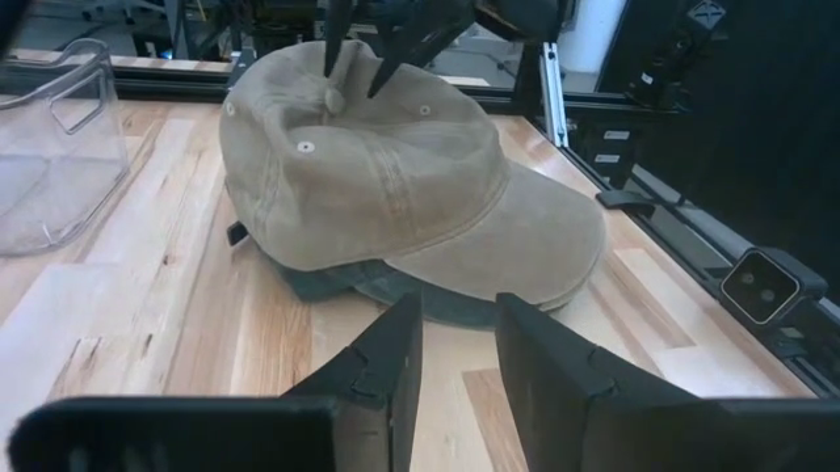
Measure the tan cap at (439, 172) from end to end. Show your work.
Actual size ≈ 26.5 cm
Endpoints: (219, 137), (595, 198)
Apparent size = √((595 - 219)² + (198 - 137)²) = 381 px
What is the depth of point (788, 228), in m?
1.827
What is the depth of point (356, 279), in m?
0.276
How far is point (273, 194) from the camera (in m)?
0.242
